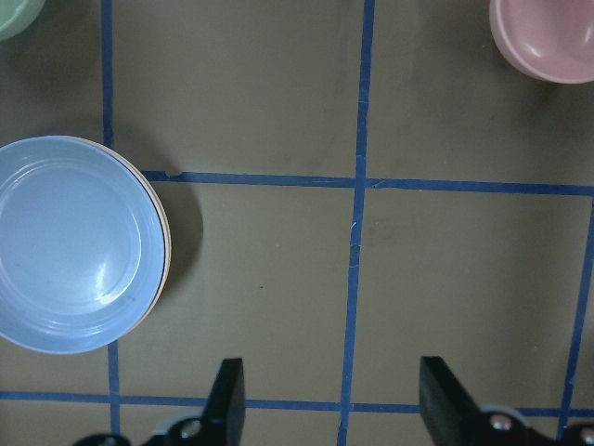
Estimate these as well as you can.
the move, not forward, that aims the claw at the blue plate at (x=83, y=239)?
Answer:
left: 22.5 centimeters, up: 1.2 centimeters
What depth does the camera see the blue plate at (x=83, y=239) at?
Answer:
roughly 42.5 centimeters
